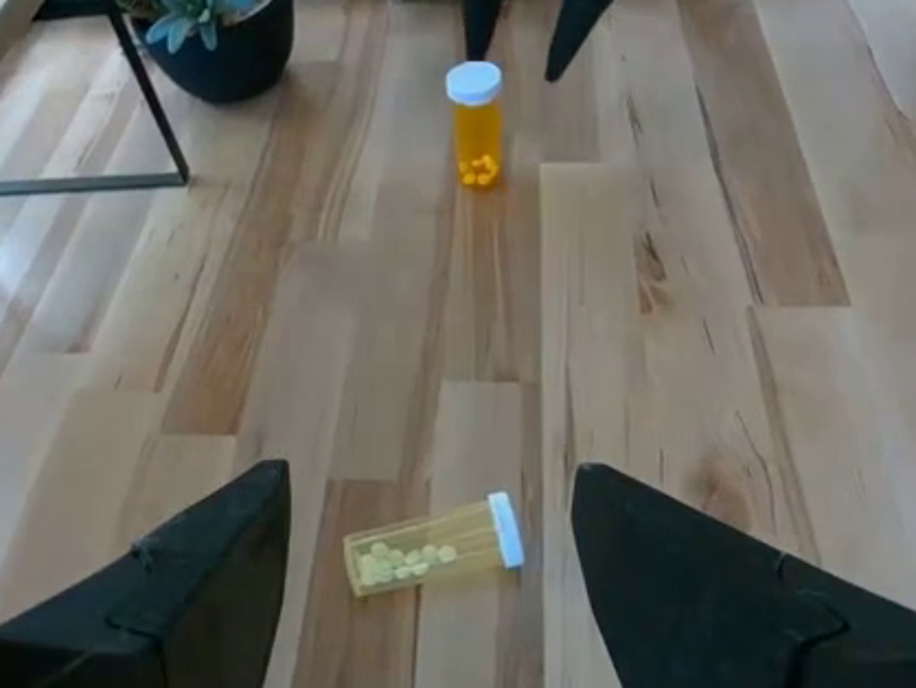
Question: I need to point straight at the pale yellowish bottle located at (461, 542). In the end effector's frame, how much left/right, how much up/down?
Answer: The gripper should go 2.0 centimetres right and 10.0 centimetres down.

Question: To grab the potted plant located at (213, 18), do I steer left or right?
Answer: The potted plant located at (213, 18)? left.

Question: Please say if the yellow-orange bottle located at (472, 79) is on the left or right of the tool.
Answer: Going by the photo, right.

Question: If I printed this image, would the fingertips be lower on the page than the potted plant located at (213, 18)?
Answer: Yes.

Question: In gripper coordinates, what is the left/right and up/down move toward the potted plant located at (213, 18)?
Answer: In the gripper's frame, pointing the fingers straight at the potted plant located at (213, 18) calls for a shift of 10.6 centimetres left and 10.8 centimetres up.

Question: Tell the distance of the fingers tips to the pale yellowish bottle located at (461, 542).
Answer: The gap is 17.4 centimetres.

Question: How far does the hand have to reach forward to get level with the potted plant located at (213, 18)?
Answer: 34.5 centimetres from the fingertips.

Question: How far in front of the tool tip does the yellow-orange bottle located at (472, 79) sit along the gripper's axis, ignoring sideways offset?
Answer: About 27.5 centimetres.

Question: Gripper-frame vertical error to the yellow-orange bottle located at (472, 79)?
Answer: For the arm to point straight at the yellow-orange bottle located at (472, 79), its up/down shift in the gripper's own frame is 7.2 centimetres up.

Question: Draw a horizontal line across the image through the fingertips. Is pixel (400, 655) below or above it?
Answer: Pixel (400, 655) appears below the fingertips in the image.

